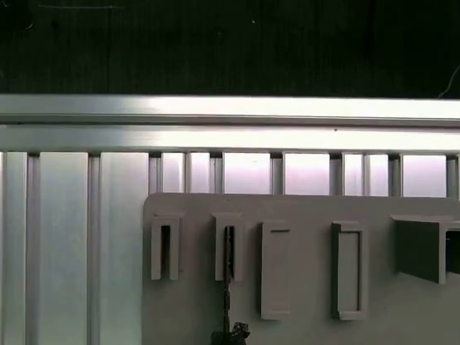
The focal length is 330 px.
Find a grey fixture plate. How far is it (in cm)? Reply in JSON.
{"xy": [405, 325], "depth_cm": 21.0}
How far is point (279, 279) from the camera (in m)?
0.199
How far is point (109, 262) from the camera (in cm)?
21.0
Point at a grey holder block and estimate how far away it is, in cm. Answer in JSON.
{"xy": [432, 248], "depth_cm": 17.6}
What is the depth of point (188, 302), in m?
0.207
